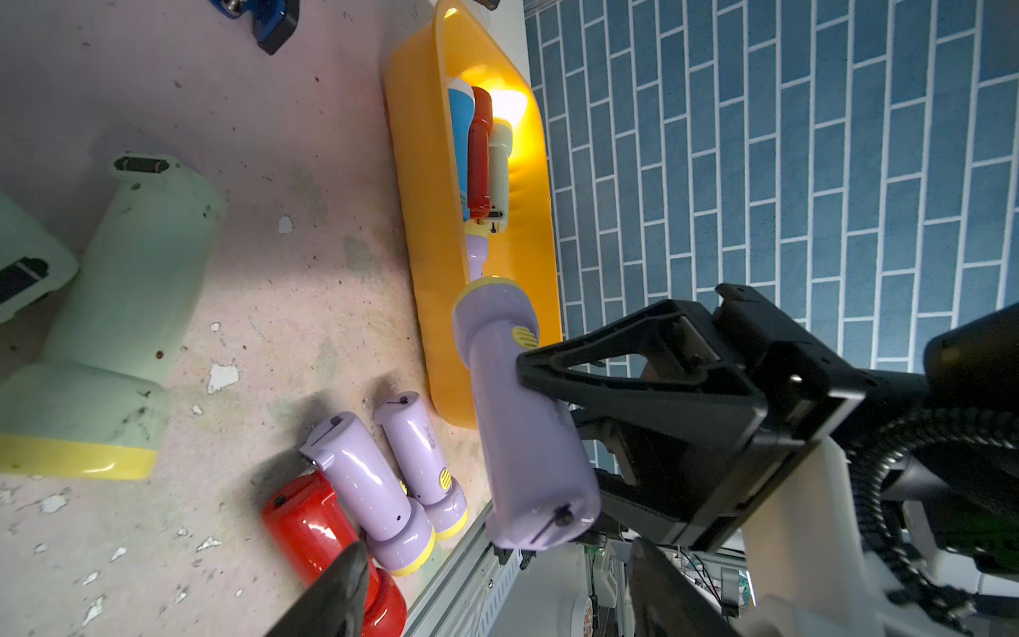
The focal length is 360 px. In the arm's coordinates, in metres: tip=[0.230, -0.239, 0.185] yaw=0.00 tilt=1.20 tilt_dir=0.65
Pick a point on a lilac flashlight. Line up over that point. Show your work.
Lilac flashlight: pixel (523, 431)
Where the gripper would land: (171, 479)
Gap right in the image ≈ 0.024 m
Gap up in the image ≈ 0.025 m
Image right, in the arm's axes = (cos(yaw), sin(yaw)) = (cos(0.00), sin(0.00)) = (1.000, 0.000)
Image up, in the arm's axes = (-sin(yaw), cos(yaw)) = (0.000, 1.000)
Move = gap right × image right + gap up × image up = 0.024 × (1.000, 0.000) + 0.025 × (0.000, 1.000) = (0.024, 0.025) m
Target = tip + move = (0.230, -0.239) + (0.024, 0.025) = (0.254, -0.214) m
Length of the move = √(0.024² + 0.025²) = 0.035 m
Lined up before the move (within 0.02 m)? 0.035 ≥ 0.02, so no
